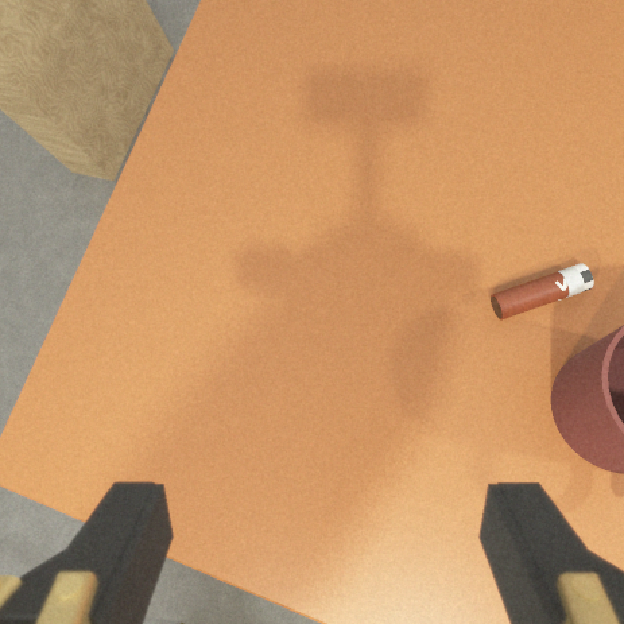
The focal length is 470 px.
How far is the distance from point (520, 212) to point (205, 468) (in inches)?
13.03

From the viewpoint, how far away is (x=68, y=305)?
1.460 ft

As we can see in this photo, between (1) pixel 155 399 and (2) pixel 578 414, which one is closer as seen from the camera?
(2) pixel 578 414

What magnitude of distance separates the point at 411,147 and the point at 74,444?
0.392 m

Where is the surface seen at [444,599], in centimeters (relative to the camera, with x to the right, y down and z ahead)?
(9.0, 19.6, 31.8)

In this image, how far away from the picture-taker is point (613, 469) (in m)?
0.308

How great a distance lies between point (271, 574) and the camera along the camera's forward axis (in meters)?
0.343

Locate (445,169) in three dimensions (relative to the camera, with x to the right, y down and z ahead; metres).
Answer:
(0.117, -0.125, 0.416)

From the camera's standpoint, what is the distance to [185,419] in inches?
15.37

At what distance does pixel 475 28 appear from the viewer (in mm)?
455

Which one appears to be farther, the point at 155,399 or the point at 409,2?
the point at 409,2

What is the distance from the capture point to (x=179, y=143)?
478mm

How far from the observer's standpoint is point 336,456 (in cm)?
36.0

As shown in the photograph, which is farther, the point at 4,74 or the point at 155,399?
the point at 4,74

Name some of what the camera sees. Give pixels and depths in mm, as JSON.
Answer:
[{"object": "battery", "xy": [542, 291], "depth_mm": 348}]

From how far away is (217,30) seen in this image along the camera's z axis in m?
0.515

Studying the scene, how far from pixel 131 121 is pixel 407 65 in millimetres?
1126

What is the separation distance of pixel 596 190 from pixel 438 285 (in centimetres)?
15.0
